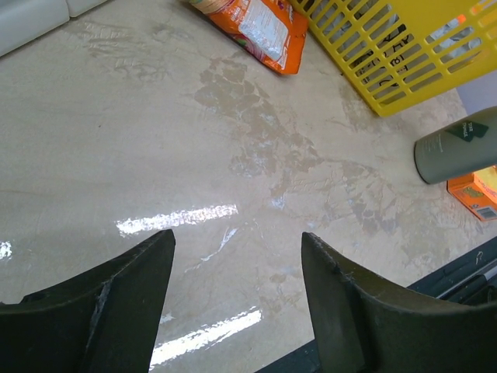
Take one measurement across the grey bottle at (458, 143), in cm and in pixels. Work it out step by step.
Physical size ≈ 7.4 cm
Edge pixels: (452, 124), (468, 172)
Size in pixels = √((468 − 452)² + (172 − 124)²) = 51 px
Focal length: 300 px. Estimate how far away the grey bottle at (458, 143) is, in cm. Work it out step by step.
Depth = focal length × physical size ÷ size in pixels = 300 × 7.4 ÷ 51 = 43.5 cm
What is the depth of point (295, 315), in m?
0.294
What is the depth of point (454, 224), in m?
0.483
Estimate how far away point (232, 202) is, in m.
0.297
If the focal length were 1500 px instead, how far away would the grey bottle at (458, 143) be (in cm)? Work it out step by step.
Depth = focal length × physical size ÷ size in pixels = 1500 × 7.4 ÷ 51 = 217.6 cm
